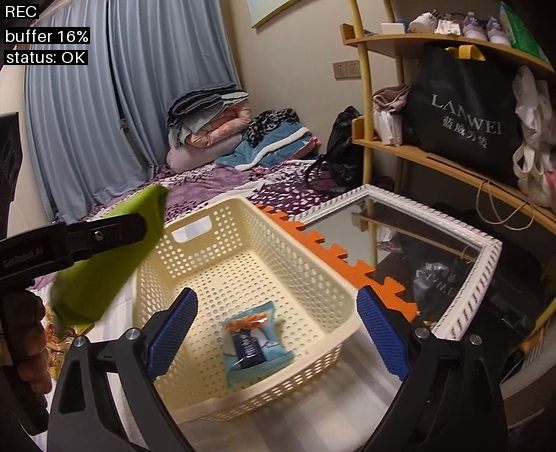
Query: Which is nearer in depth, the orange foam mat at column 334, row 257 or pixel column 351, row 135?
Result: orange foam mat at column 334, row 257
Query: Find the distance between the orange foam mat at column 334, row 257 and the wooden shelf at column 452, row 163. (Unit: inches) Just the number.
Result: 14.5
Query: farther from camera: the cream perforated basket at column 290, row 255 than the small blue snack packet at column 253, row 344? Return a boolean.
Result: true
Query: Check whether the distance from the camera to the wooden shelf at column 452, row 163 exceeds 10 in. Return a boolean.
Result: true
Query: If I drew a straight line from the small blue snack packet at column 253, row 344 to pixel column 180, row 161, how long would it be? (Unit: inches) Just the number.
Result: 54.0
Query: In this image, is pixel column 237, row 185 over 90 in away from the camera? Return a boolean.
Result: false
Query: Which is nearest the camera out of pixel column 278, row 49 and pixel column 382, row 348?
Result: pixel column 382, row 348
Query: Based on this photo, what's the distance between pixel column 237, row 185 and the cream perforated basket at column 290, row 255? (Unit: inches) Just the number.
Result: 30.9
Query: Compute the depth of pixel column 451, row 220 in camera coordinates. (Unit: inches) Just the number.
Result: 13.6
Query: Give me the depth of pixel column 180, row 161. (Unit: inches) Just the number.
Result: 50.1
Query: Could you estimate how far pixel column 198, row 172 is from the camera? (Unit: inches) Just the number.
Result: 49.7
